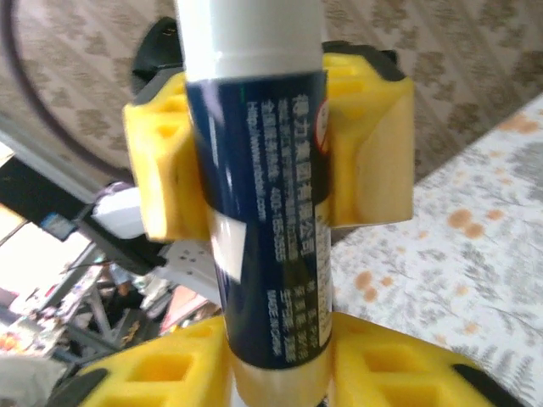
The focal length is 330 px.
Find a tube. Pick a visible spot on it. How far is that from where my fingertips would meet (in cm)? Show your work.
Where the fingertips would meet: pixel (278, 329), depth ≈ 9.3 cm
Tube: pixel (257, 78), depth ≈ 4.9 cm
Ahead = object depth - fingertip depth = 4.9 - 9.3 = -4.4 cm
Right of the fingertips ≈ -0.4 cm
Down from the fingertips ≈ -5.4 cm
Straight-line distance = √(ahead² + right² + down²) = √((-4.4)² + (-0.4)² + (-5.4)²) = 7.0 cm
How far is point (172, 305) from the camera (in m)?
1.11
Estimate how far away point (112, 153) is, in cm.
73.5
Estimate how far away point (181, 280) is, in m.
0.46
